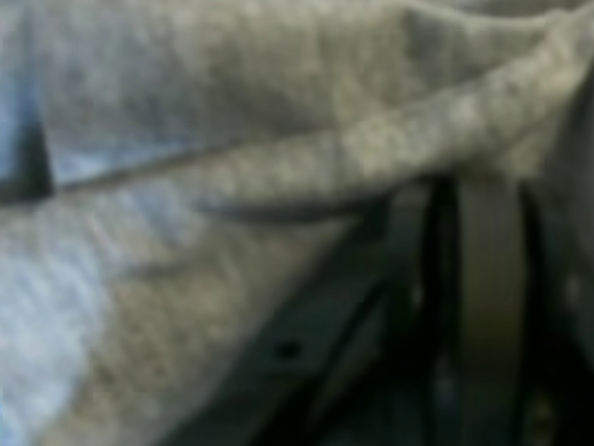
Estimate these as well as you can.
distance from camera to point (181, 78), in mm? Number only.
116
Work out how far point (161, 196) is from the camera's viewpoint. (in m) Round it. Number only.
0.12
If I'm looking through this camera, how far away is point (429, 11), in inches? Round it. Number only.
4
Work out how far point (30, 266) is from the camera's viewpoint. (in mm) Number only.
119
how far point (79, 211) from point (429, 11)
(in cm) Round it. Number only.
6
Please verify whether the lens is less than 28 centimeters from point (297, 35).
Yes
